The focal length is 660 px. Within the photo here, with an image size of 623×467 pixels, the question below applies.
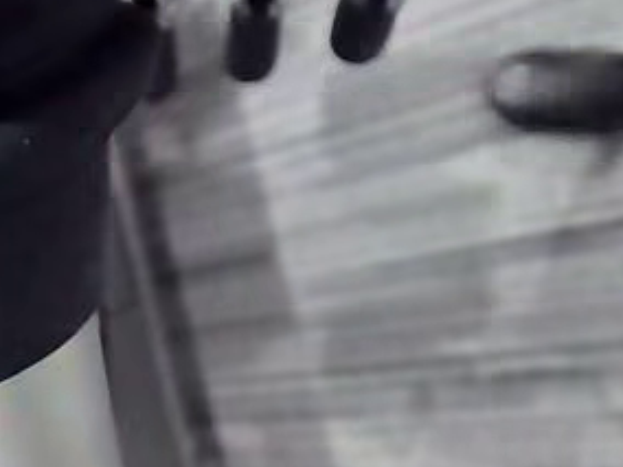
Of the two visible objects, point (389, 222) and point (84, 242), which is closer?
point (84, 242)

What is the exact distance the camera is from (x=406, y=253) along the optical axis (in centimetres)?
67.1

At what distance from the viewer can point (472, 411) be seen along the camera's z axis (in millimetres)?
688

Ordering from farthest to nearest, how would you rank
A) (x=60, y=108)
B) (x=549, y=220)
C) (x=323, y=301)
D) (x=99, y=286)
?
1. (x=323, y=301)
2. (x=549, y=220)
3. (x=99, y=286)
4. (x=60, y=108)

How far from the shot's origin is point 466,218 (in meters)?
0.64

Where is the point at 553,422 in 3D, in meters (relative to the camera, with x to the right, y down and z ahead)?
(0.214, 0.166, 0.662)

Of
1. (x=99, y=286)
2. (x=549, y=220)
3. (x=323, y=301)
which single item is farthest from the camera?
(x=323, y=301)

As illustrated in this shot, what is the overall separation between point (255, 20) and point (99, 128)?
127 mm

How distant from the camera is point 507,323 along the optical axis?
2.149 feet

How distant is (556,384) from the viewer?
65.3cm

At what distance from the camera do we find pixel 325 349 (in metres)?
0.73

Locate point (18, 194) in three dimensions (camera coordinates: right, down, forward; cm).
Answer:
(-2.8, -0.4, 5.9)

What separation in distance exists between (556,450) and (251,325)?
12.38 inches

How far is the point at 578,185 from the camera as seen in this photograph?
23.80 inches

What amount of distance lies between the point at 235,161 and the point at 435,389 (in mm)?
305

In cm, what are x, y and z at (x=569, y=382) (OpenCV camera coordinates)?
(22.4, 12.8, 64.9)

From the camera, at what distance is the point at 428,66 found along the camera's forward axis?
2.031 feet

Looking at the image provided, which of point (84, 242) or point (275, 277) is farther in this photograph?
point (275, 277)

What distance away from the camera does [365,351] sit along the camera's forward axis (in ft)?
2.34

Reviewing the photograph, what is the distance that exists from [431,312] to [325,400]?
160 millimetres

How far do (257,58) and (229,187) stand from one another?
1.755 feet

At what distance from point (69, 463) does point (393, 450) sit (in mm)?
683

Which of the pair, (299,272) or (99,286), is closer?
(99,286)
